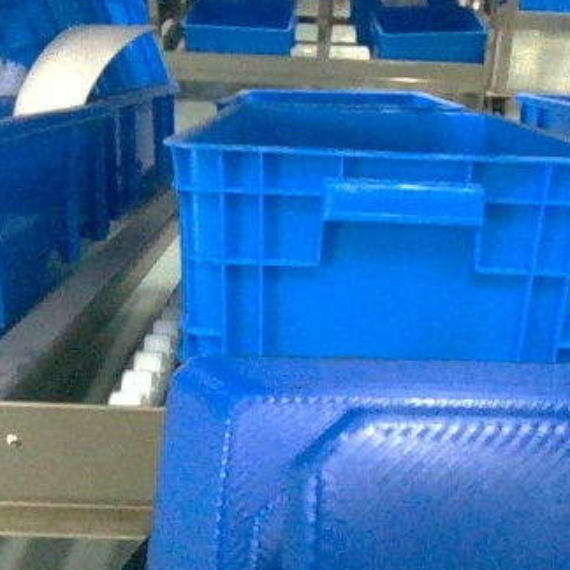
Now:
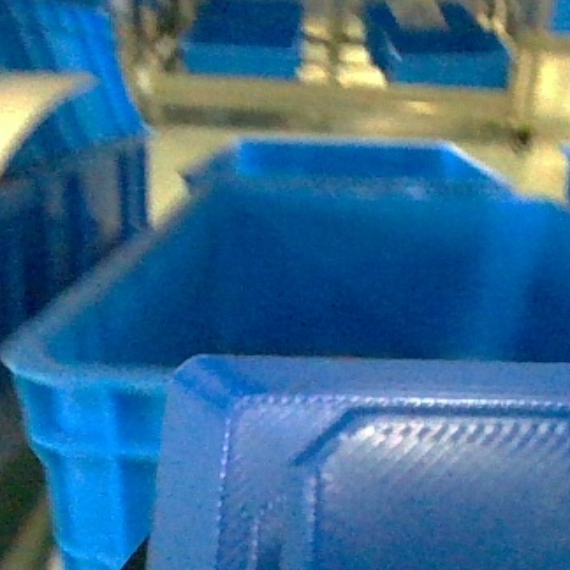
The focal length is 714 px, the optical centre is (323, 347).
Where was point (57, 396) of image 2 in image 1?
[193, 156]
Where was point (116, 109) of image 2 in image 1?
[152, 64]
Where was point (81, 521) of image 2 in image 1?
[200, 235]
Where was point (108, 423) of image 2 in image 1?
[219, 172]
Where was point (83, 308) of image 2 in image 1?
[190, 133]
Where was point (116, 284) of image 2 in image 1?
[201, 131]
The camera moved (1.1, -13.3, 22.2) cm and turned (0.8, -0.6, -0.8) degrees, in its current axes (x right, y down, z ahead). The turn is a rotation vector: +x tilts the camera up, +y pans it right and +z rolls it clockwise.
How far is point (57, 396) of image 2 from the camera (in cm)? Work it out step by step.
In image 1: (193, 156)
Lens distortion: small
With the camera's turn undone = (193, 156) rotated by (-0.8, 0.6, 0.8) degrees = (204, 165)
Disparity in y = 165 − 396 = -231 px
Pixels from centre = 165 − 347 = -182 px
Depth = (focal length × move down − pixels from centre × move ahead) / disparity = (714 × (-13.3) − (-182) × 22.2) / (-231) = (-9496.2 − (-4040.4)) / (-231) = -5455.8 / (-231) = 23.6 cm
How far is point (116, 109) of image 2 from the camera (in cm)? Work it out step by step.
In image 1: (152, 64)
Lens distortion: small
With the camera's turn undone = (152, 64) rotated by (-0.8, 0.6, 0.8) degrees = (165, 74)
Disparity in x = 165 − 116 = 49 px
Pixels from centre = 165 − 323 = -158 px
Depth = (focal length × move right − pixels from centre × move ahead) / disparity = (714 × 1.1 − (-158) × 22.2) / 49 = (785.4 − (-3507.6)) / 49 = 4293 / 49 = 87.6 cm
